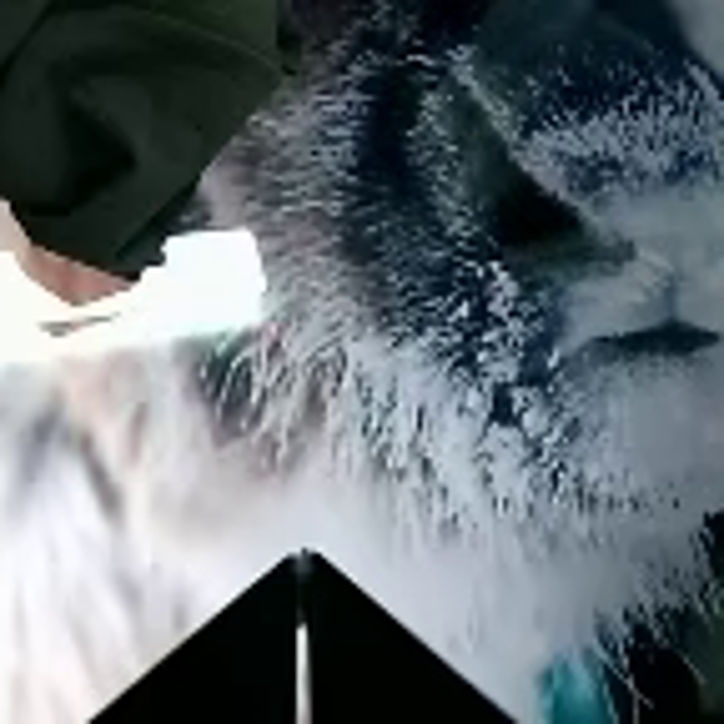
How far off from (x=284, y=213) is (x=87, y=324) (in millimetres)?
118

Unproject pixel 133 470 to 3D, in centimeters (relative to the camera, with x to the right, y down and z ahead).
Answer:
(-10.0, 4.7, 52.1)

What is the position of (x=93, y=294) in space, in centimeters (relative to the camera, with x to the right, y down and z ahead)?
(-12.1, -3.1, 53.8)

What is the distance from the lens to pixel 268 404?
56.0 centimetres

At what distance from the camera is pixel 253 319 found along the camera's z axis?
22.46 inches

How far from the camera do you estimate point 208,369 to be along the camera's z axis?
21.73 inches

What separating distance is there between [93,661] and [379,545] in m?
0.14

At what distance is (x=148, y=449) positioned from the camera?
20.75 inches

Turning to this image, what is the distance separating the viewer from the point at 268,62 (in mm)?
538

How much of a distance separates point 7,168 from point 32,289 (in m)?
0.05

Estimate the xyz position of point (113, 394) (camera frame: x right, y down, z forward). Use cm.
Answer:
(-11.0, 1.4, 52.7)

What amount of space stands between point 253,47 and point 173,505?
20.4 centimetres

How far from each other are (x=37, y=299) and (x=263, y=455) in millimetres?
123

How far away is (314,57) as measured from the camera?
0.63 m

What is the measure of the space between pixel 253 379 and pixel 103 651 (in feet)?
0.47

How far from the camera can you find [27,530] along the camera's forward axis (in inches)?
19.38

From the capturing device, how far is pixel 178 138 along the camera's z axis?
0.54 m

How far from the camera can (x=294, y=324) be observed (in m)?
0.58
